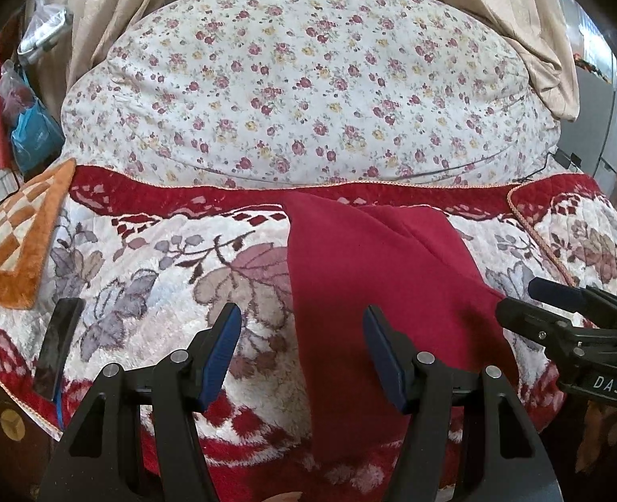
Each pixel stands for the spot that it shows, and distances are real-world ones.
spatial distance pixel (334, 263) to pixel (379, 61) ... 19.6 in
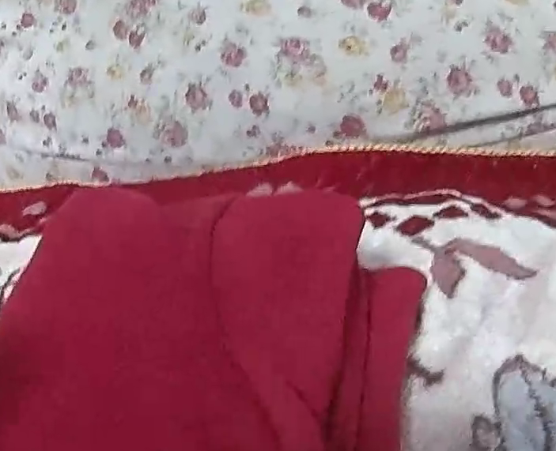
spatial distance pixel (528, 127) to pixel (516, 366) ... 11.3 in
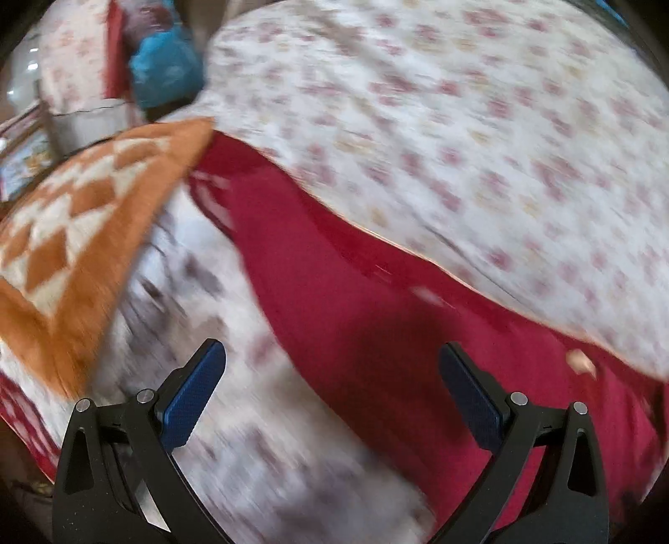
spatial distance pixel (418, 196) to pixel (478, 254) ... 4.1 in
